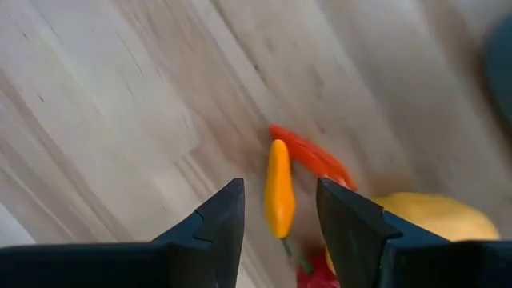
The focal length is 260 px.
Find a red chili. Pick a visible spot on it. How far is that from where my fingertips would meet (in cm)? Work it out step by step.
Where the fingertips would meet: at (286, 188), depth ≈ 10.9 cm
Red chili: at (313, 158), depth ≈ 13.8 cm
Forward = object depth - fingertip depth = 13.8 - 10.9 = 2.9 cm
Right of the fingertips ≈ 1.7 cm
Down from the fingertips ≈ -1.1 cm
Straight-line distance = sqrt(forward^2 + right^2 + down^2) = sqrt(2.9^2 + 1.7^2 + (-1.1)^2) = 3.5 cm
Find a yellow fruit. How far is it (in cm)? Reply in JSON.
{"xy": [423, 216], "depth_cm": 11.3}
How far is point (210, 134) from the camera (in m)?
0.147
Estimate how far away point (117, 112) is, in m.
0.146
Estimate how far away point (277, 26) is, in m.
0.136
